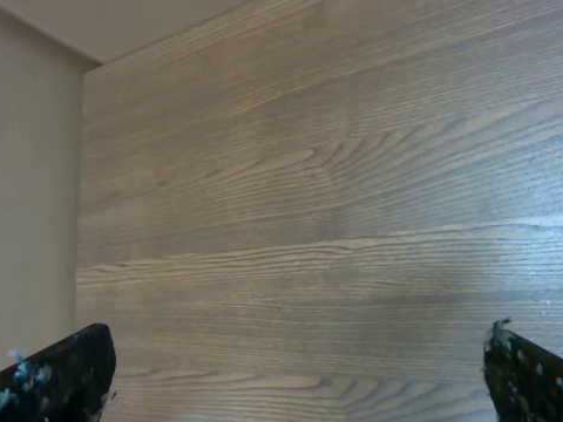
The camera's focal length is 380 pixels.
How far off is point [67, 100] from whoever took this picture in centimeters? ~73.6 centimeters
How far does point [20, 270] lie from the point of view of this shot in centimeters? ~63.2 centimeters
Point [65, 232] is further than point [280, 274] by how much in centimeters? ~20.6 centimeters
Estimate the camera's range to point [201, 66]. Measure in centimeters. ~61.6 centimeters
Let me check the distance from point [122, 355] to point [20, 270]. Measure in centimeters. ~21.6 centimeters
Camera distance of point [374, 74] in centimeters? ~47.0 centimeters
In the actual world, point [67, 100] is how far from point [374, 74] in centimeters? ~58.3 centimeters
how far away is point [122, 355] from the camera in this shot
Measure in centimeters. ~61.0 centimeters
